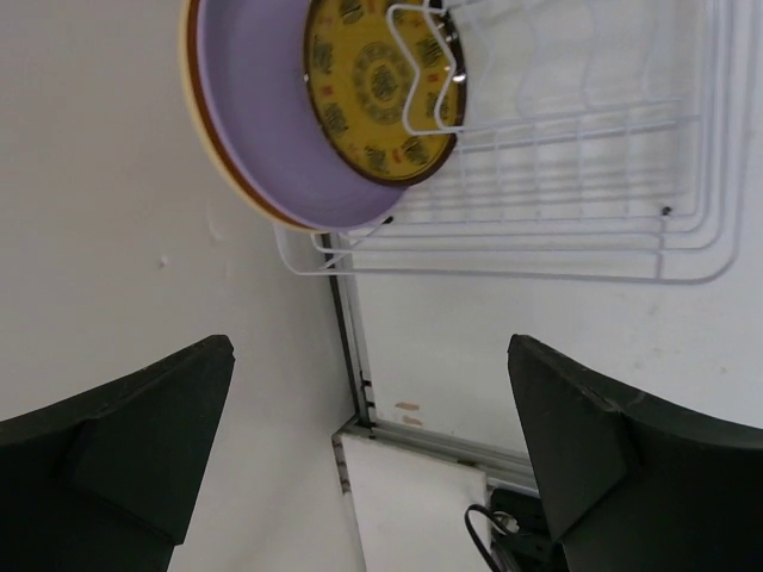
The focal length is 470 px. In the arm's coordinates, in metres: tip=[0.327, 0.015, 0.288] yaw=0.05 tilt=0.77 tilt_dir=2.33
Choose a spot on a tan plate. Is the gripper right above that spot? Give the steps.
Tan plate: at (216, 149)
Going straight down, the gripper lands at: (563, 216)
Offset right in the picture ≈ -0.153 m
Offset up in the picture ≈ 0.057 m
Picture right, in the arm's axes = (cos(yaw), sin(yaw)) = (cos(0.05), sin(0.05)) = (0.999, 0.050)
Picture up, in the arm's axes = (-sin(yaw), cos(yaw)) = (-0.050, 0.999)
Move = offset right · picture right + offset up · picture up = -0.153 · (0.999, 0.050) + 0.057 · (-0.050, 0.999) = (-0.156, 0.049) m
New position = tip + move = (0.327, 0.015) + (-0.156, 0.049) = (0.171, 0.064) m
Length of the move = √((-0.156)² + 0.049²) = 0.164 m
Lined up (within 0.02 m)? 0.164 ≥ 0.02, so no
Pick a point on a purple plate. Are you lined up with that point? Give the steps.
Purple plate: at (250, 38)
Going straight down, the gripper lands at: (563, 216)
Offset right in the picture ≈ -0.162 m
Offset up in the picture ≈ 0.120 m
Picture right, in the arm's axes = (cos(yaw), sin(yaw)) = (cos(0.05), sin(0.05)) = (0.999, 0.050)
Picture up, in the arm's axes = (-sin(yaw), cos(yaw)) = (-0.050, 0.999)
Move = offset right · picture right + offset up · picture up = -0.162 · (0.999, 0.050) + 0.120 · (-0.050, 0.999) = (-0.168, 0.112) m
New position = tip + move = (0.327, 0.015) + (-0.168, 0.112) = (0.159, 0.127) m
Length of the move = √((-0.168)² + 0.112²) = 0.202 m
Lined up (within 0.02 m)? 0.202 ≥ 0.02, so no
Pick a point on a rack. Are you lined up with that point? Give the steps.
Rack: at (597, 163)
Going straight down, the gripper lands at: (563, 216)
Offset right in the picture ≈ 0.020 m
Offset up in the picture ≈ 0.041 m
Picture right, in the arm's axes = (cos(yaw), sin(yaw)) = (cos(0.05), sin(0.05)) = (0.999, 0.050)
Picture up, in the arm's axes = (-sin(yaw), cos(yaw)) = (-0.050, 0.999)
Move = offset right · picture right + offset up · picture up = 0.020 · (0.999, 0.050) + 0.041 · (-0.050, 0.999) = (0.018, 0.042) m
New position = tip + move = (0.327, 0.015) + (0.018, 0.042) = (0.345, 0.057) m
Length of the move = √(0.018² + 0.042²) = 0.046 m
Lined up (within 0.02 m)? 0.046 ≥ 0.02, so no
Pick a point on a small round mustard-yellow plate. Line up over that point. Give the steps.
Small round mustard-yellow plate: at (359, 74)
Going straight down, the gripper lands at: (563, 216)
Offset right in the picture ≈ -0.124 m
Offset up in the picture ≈ 0.102 m
Picture right, in the arm's axes = (cos(yaw), sin(yaw)) = (cos(0.05), sin(0.05)) = (0.999, 0.050)
Picture up, in the arm's axes = (-sin(yaw), cos(yaw)) = (-0.050, 0.999)
Move = offset right · picture right + offset up · picture up = -0.124 · (0.999, 0.050) + 0.102 · (-0.050, 0.999) = (-0.129, 0.096) m
New position = tip + move = (0.327, 0.015) + (-0.129, 0.096) = (0.198, 0.111) m
Length of the move = √((-0.129)² + 0.096²) = 0.161 m
Already lined up (within 0.02 m)? 0.161 ≥ 0.02, so no
